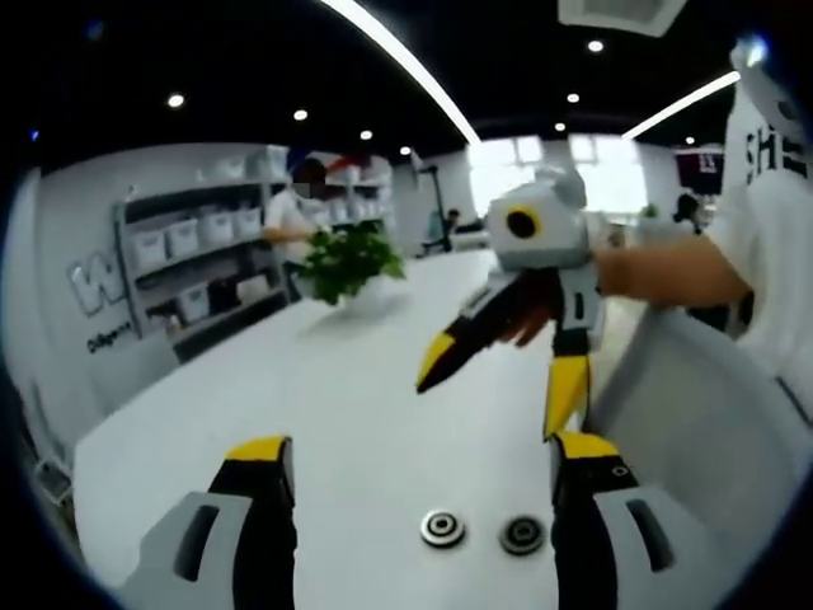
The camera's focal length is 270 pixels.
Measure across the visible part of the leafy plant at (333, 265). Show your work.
Real size ≈ 30.3 cm
Opposite edges: (302, 278), (389, 244)
Apparent size = sqrt((389 - 302)^2 + (278 - 244)^2) = 93 px
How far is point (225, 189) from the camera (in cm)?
176.2
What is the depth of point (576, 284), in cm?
17.2
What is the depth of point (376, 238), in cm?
85.1
